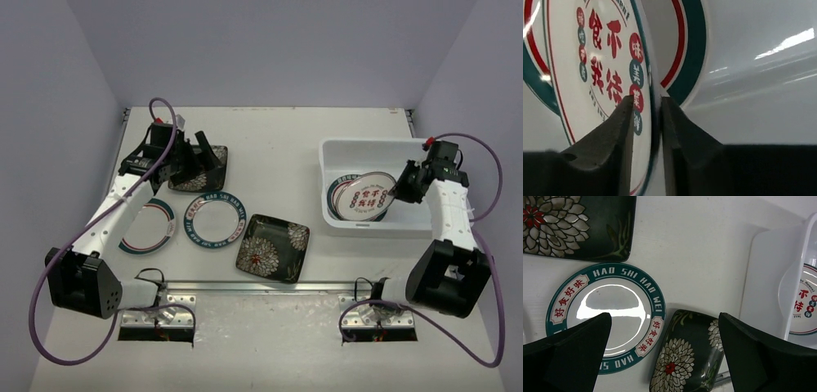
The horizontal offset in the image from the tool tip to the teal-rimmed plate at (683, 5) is 32 millimetres to the right.
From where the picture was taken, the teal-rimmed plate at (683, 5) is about 247 millimetres away.
